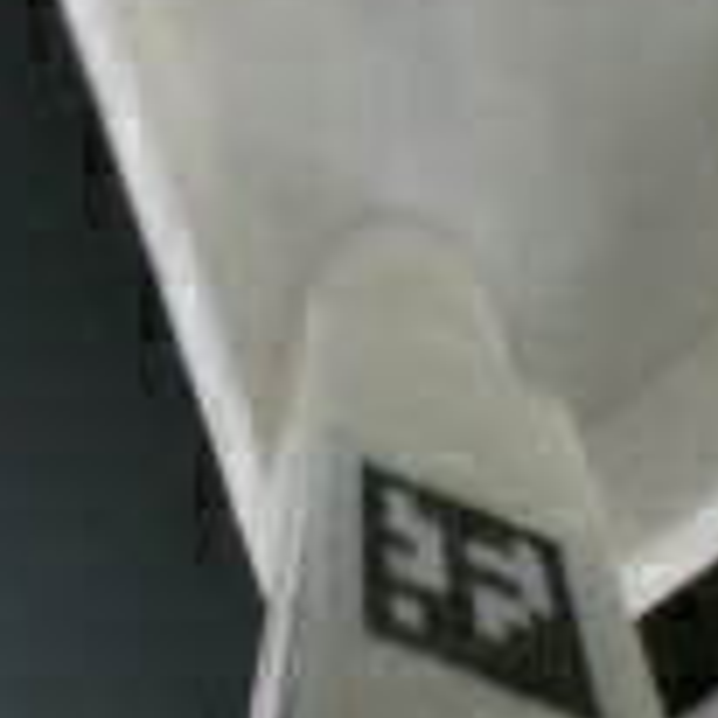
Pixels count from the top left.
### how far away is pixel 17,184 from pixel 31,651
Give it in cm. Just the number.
4

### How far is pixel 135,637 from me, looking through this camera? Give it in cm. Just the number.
16

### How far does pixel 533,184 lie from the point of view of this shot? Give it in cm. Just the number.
15

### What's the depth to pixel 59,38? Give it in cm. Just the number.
15

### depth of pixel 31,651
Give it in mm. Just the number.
163

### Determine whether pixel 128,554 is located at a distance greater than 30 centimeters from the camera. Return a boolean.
false

